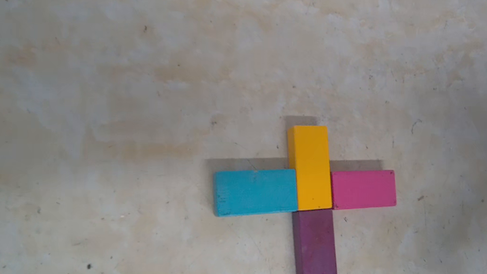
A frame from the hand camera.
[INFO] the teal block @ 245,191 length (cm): 6.0
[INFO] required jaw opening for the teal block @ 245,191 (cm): 2.8
